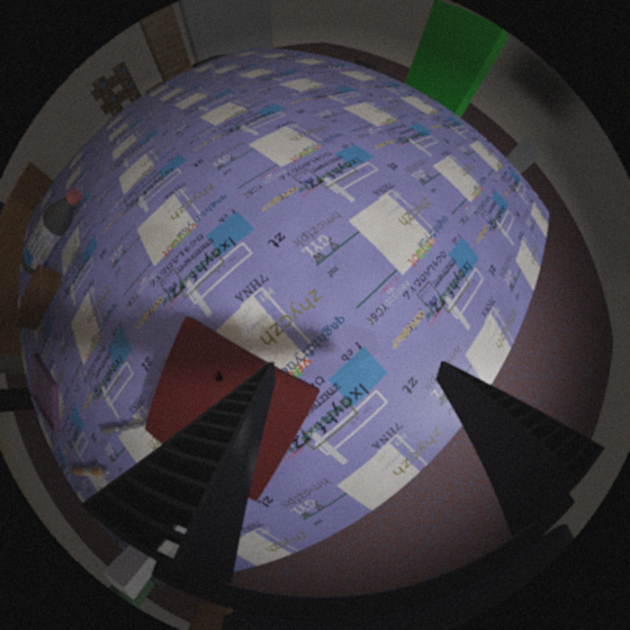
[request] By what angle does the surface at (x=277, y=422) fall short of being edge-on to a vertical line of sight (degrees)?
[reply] about 90 deg
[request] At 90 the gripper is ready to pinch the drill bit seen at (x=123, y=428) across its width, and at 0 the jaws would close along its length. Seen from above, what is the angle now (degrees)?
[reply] about 22 deg
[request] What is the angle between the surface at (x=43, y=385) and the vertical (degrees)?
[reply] about 84 deg
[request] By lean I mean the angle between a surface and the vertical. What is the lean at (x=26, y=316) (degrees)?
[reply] about 1 deg
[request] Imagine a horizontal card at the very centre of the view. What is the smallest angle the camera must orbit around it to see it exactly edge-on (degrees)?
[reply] about 81 deg
